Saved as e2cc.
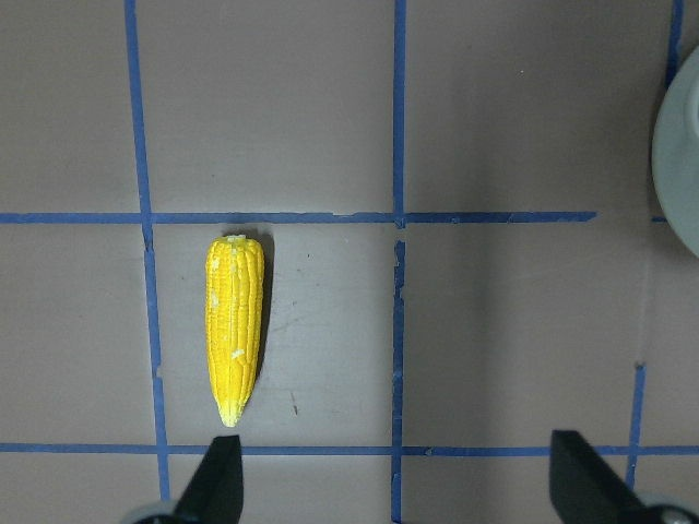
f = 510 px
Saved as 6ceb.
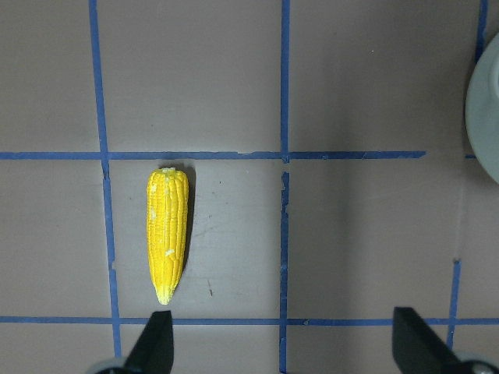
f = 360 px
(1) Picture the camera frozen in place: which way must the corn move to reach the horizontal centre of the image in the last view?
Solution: Right
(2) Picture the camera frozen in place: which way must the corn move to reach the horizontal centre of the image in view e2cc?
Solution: Right
